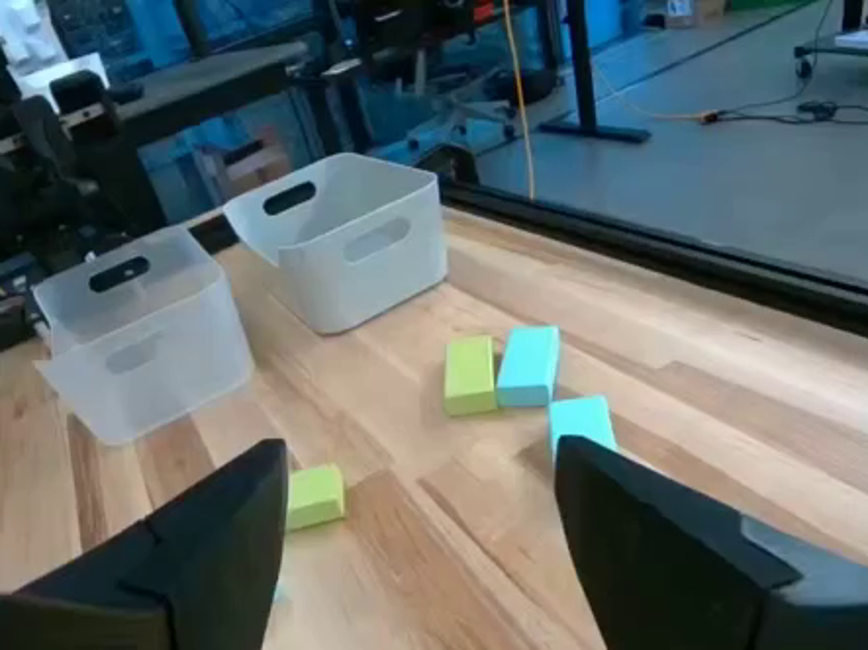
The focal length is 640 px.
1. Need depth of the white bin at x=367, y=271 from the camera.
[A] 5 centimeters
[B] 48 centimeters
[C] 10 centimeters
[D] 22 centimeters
[B]
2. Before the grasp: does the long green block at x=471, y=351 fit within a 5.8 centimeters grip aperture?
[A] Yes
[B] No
[A]
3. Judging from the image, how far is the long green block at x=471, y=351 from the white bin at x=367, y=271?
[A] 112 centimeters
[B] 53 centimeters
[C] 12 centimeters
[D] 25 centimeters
[C]
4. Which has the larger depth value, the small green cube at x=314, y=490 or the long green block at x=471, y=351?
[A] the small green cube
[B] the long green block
[B]
